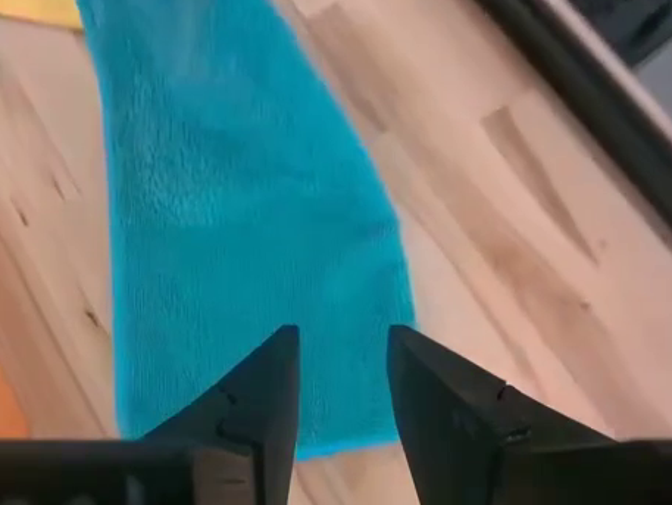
Question: Say the depth of pixel 480,411.
Answer: 6.6cm

Question: In this picture, how far from the camera is pixel 427,22?
Answer: 30.6cm

Question: distance camera pixel 211,65
Answer: 28.1cm

